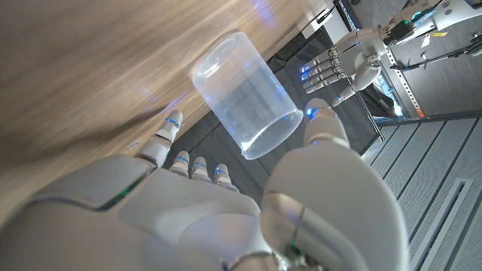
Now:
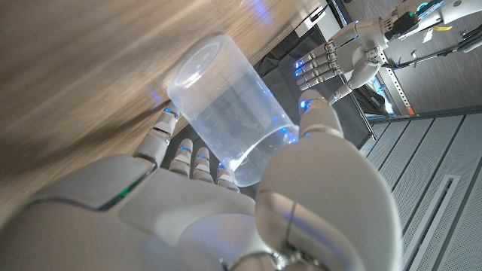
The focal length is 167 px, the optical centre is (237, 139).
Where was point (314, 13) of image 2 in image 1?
[320, 15]
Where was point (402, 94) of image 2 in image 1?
[412, 96]
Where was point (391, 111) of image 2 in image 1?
[400, 114]
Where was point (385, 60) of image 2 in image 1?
[393, 62]
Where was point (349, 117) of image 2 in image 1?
[356, 117]
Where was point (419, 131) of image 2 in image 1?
[429, 134]
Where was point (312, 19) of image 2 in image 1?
[318, 21]
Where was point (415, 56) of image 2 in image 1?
[425, 57]
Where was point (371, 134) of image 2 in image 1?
[379, 135]
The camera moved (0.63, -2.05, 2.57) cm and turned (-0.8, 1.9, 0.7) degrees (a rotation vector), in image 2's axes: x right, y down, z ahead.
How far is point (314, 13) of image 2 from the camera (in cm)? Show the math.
Match in image 1: (320, 15)
Lens distortion: small, but non-square pixels can throw off triangulation
Depth by eye ≈ 75.4 cm
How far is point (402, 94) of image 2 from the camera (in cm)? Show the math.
Match in image 1: (412, 96)
Lens distortion: small
Corrected for the turn = (412, 96) rotated by (0.8, -1.9, -0.7) degrees = (401, 93)
Disparity in x = 401 − 402 = -1 px, too small to triangulate
Depth by eye ≈ 175.0 cm
